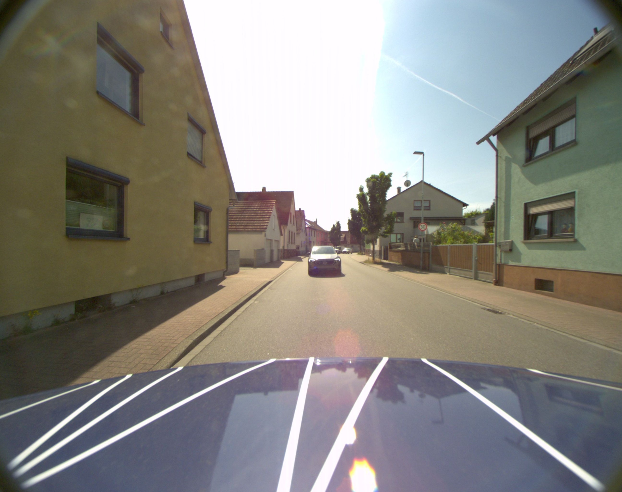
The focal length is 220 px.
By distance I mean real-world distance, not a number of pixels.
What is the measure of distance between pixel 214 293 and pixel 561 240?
10.7 metres

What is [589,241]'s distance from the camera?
562 cm

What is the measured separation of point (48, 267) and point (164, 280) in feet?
8.64

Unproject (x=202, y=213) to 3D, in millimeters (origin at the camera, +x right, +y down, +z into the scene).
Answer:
(-4039, -1294, 8027)

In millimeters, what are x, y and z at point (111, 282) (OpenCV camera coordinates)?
(-4225, 717, 4589)

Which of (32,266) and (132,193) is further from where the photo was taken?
(132,193)

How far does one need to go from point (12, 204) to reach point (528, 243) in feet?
40.9

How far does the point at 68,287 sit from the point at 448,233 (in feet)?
63.9

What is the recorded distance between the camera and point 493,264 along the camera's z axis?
359 inches

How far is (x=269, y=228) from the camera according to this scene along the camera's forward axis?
18901 mm

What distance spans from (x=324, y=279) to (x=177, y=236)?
22.7ft

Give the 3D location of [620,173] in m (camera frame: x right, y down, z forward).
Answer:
(7.09, -1.71, 5.02)

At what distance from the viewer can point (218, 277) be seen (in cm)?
930

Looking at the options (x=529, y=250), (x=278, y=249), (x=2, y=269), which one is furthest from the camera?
(x=278, y=249)

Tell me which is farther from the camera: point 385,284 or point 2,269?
point 385,284

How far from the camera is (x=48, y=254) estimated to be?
353cm

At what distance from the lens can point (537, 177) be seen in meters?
7.05

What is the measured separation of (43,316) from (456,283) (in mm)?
12896

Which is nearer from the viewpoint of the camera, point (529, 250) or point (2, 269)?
point (2, 269)

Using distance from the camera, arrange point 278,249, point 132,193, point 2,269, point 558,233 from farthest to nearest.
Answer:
point 278,249, point 558,233, point 132,193, point 2,269

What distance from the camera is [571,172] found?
605 cm

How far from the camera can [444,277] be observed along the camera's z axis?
1208 centimetres

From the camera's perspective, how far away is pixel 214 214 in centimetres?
887
